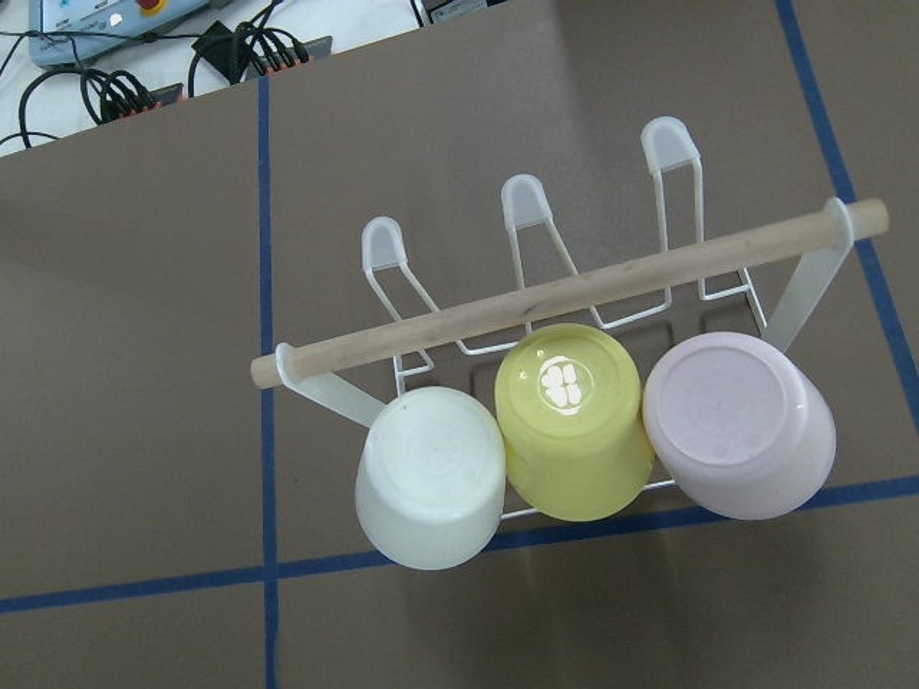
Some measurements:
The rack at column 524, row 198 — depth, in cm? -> 28.9 cm
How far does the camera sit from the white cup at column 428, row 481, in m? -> 0.260 m
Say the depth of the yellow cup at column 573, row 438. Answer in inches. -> 9.8 in
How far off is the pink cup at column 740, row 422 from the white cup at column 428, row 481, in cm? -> 11.7 cm
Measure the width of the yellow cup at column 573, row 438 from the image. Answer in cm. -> 5.4 cm
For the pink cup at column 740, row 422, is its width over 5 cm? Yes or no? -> yes
